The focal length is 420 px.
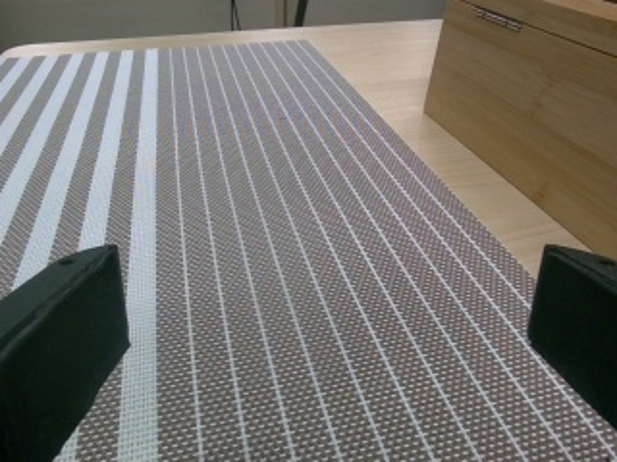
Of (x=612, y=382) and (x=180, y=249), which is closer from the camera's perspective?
(x=612, y=382)

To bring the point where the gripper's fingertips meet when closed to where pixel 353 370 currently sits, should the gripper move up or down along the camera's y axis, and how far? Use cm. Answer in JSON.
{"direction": "down", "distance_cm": 4.0}

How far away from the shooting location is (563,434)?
0.422 feet

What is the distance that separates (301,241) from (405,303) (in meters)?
0.053

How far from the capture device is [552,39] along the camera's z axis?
0.195m

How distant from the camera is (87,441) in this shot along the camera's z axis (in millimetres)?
116

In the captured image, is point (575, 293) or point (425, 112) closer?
point (575, 293)

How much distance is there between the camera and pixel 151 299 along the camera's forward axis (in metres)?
0.158

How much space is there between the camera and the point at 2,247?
17.5 cm

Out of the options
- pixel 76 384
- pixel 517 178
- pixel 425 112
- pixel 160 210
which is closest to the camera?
pixel 76 384

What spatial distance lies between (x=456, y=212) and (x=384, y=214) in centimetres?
3.6

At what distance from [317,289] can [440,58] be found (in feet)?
0.628

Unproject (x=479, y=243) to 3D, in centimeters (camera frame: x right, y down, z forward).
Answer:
(7.7, 0.6, 19.5)

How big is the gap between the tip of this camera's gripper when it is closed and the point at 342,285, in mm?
60

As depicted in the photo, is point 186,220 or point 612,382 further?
point 186,220

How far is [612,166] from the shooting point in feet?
0.591

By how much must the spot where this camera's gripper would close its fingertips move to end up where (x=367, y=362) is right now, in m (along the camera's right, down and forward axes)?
(0.016, 0.038, 0.030)

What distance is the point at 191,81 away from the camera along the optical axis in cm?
33.5

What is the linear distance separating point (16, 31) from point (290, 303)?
1584 millimetres

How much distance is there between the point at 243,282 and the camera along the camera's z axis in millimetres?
168

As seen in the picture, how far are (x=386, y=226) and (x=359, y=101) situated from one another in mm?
149

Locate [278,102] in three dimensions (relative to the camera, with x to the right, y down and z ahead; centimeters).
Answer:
(-2.2, -9.5, 30.7)

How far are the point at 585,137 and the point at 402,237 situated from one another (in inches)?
3.55

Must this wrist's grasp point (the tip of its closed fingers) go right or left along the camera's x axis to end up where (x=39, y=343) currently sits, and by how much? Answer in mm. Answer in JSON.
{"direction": "left", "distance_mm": 44}

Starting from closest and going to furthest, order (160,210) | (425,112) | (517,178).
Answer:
(160,210) → (517,178) → (425,112)

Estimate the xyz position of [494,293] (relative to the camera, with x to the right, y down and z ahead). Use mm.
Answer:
(74, 25, 171)

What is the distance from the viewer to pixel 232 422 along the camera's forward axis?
0.406ft
